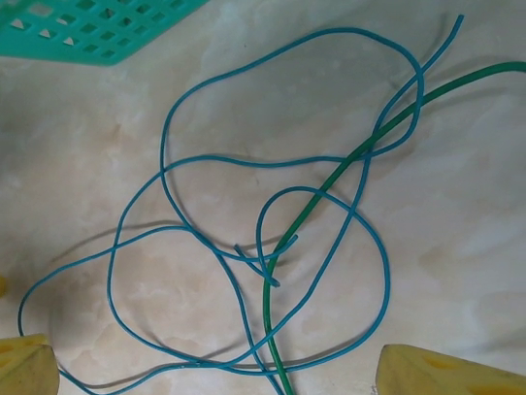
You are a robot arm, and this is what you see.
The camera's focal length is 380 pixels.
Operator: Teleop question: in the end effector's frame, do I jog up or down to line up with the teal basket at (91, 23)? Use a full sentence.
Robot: For pointing at the teal basket at (91, 23), the required vertical shift in the tool frame is up.
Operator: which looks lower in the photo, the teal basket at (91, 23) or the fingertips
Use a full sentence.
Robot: The fingertips are lower in the photo.
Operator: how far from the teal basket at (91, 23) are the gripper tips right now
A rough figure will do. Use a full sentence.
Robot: The teal basket at (91, 23) sits 6 in from the gripper's fingertips.
